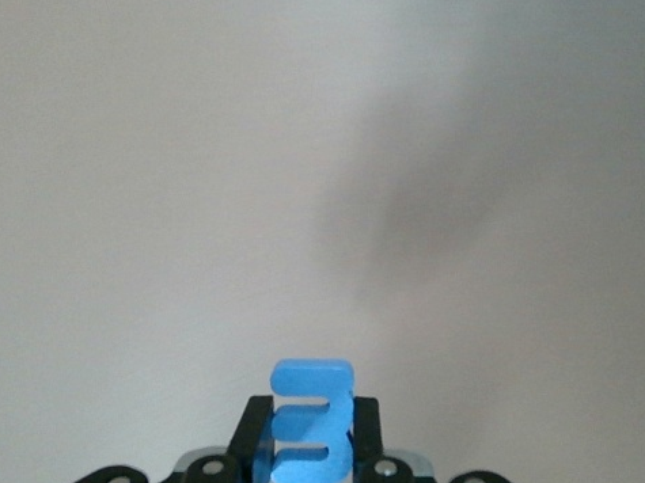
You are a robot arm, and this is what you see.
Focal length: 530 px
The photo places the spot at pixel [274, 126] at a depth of 0.241 m.
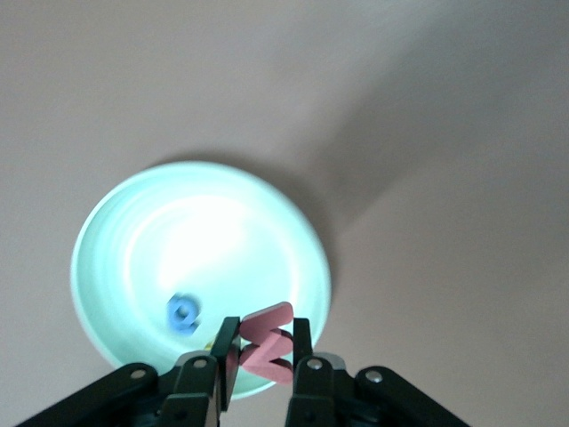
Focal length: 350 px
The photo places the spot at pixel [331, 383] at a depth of 0.107 m.
